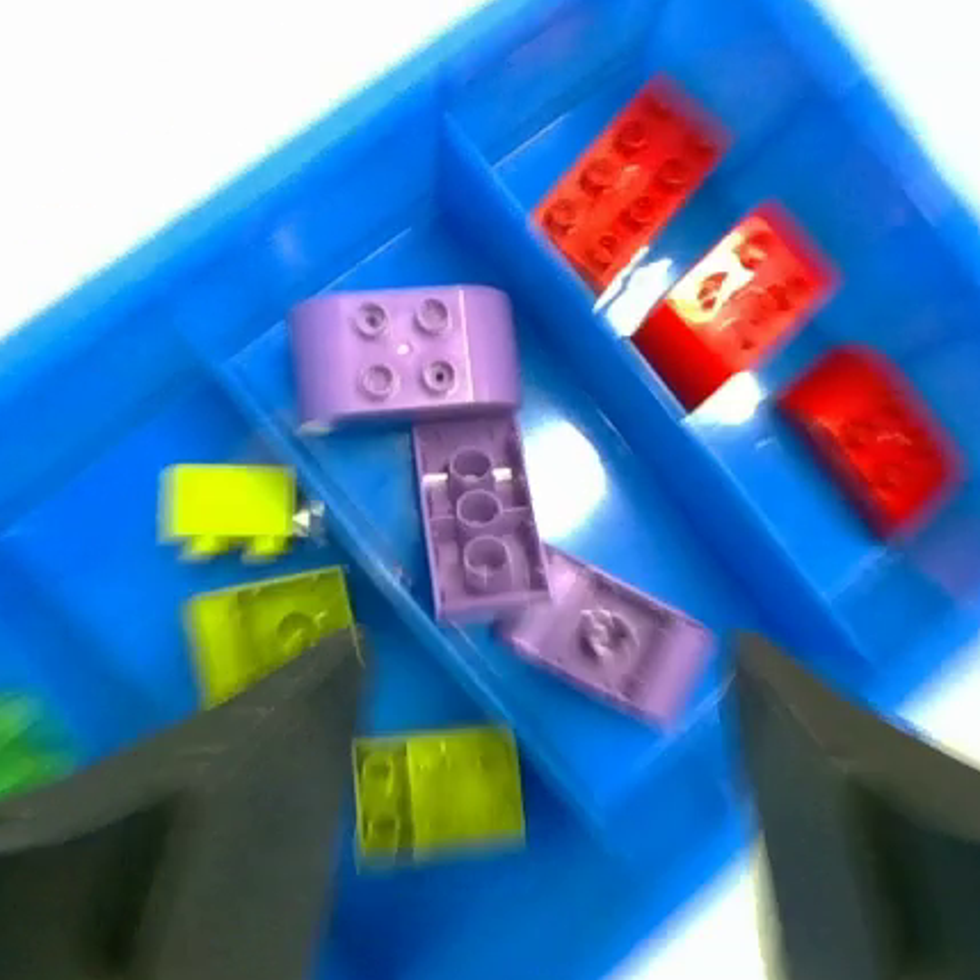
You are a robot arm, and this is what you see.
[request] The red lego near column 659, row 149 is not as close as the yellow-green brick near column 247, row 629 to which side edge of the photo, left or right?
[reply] left
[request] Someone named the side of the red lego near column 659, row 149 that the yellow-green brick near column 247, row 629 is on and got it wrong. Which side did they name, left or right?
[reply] right
